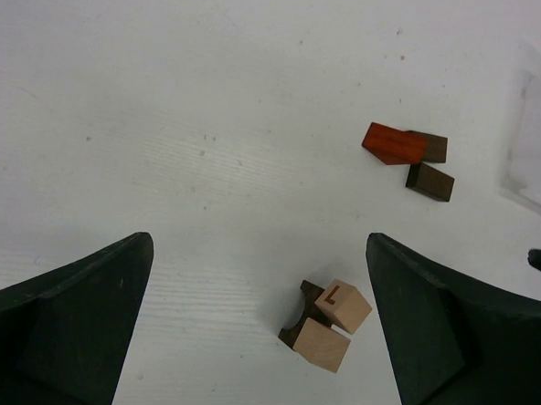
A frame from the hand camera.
the point at [489, 353] camera distance	2.6 in.
the point at [537, 93] to the point at [6, 259] dist	25.6 in.
true distance the point at [489, 353] to the point at [130, 56]	11.4 in.
sensor-to-point at [6, 259] distance	9.6 in.
3D dist the point at [365, 116] to the point at [160, 9]	8.6 in.
